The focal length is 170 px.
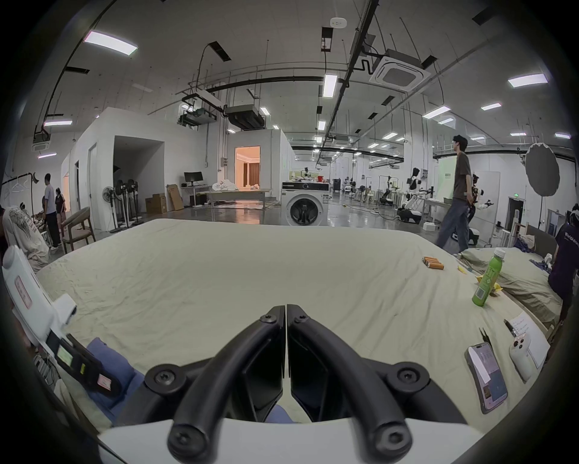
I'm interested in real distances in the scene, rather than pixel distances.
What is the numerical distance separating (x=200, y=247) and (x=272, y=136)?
272.14 inches

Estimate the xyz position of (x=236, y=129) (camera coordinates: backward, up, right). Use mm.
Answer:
(-6427, 4491, -2330)

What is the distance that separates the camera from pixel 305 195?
2056 mm

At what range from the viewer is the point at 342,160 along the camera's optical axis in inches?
289.27

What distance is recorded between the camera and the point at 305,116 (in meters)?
7.601

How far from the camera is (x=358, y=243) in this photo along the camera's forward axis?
2.547 ft

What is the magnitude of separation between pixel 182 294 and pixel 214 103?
5.750 metres

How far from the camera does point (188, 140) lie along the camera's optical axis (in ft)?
16.768

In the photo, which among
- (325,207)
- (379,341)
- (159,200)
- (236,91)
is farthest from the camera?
(236,91)

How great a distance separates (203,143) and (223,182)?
5250 millimetres

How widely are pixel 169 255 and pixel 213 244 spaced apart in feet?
0.648

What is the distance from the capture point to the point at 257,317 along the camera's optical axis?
328 mm

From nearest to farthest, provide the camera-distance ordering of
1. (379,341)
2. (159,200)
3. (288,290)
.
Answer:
(379,341) < (288,290) < (159,200)

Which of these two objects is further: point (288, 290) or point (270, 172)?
point (270, 172)

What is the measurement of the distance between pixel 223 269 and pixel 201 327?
24.9 cm

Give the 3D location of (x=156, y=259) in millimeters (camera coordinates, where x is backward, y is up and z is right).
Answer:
(-526, -105, -516)

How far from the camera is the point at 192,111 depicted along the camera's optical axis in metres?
4.480

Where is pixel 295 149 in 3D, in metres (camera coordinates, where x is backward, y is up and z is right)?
(-7.585, 3.976, 0.299)

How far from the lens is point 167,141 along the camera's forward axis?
4.152 metres

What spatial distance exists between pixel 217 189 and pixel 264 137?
17.317 ft

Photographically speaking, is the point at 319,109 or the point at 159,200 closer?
the point at 159,200

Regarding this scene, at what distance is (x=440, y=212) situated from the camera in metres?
4.206

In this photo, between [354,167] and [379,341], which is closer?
[379,341]
